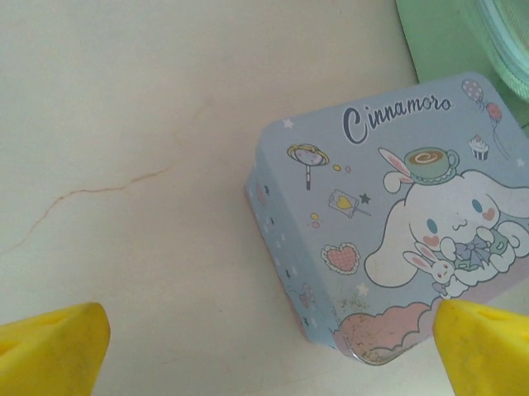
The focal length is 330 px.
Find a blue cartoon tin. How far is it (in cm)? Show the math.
Location: (388, 214)
Endpoints: (369, 97), (431, 334)
Apparent span = √((431 - 369)² + (334 - 97)²) = 245 px
Physical span ≈ 13.0 cm
Depth = focal length × physical span / apparent span = 330 × 13.0 / 245 = 17.5 cm
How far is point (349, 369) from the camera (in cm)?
21.1
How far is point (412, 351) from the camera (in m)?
0.223
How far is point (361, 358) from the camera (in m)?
0.143
